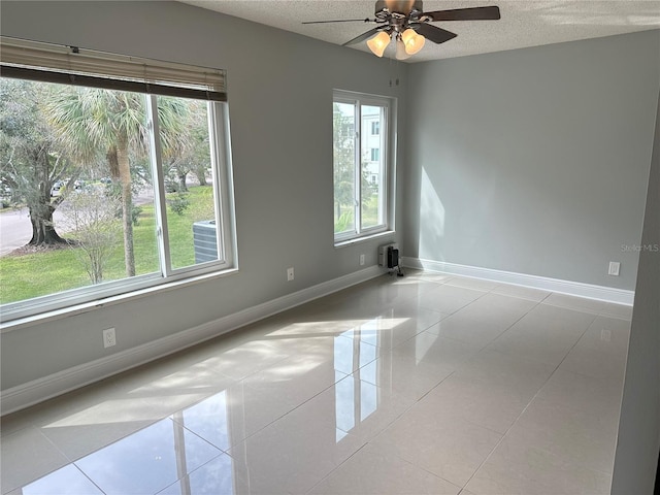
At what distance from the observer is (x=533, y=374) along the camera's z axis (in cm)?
289

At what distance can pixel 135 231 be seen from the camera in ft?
10.1

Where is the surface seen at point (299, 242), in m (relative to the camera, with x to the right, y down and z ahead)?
(-0.29, -0.04, 4.18)

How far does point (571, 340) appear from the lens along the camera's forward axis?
3.40 metres

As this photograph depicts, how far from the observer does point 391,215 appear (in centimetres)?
541

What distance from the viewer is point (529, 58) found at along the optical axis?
4.34 meters

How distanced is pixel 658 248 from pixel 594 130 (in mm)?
4103

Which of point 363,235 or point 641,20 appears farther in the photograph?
point 363,235

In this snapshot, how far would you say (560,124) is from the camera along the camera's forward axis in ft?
14.0

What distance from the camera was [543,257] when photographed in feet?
15.0

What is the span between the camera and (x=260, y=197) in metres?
3.73

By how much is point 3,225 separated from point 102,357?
1.00m

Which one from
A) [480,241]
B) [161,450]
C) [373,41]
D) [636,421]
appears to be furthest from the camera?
[480,241]

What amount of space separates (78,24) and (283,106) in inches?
64.7

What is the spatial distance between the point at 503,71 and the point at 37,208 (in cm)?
433

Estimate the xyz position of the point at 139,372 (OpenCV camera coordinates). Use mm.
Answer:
(-1287, 848, 2951)

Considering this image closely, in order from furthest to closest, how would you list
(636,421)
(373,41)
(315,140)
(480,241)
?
1. (480,241)
2. (315,140)
3. (373,41)
4. (636,421)

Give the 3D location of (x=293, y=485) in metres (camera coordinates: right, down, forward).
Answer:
(-0.16, 1.06, 1.94)

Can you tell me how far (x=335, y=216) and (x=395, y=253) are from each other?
96 centimetres

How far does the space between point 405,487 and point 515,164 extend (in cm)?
368

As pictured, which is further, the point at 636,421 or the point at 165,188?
the point at 165,188

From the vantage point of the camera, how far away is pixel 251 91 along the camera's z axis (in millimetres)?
3520

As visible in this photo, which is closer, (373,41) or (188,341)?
(373,41)
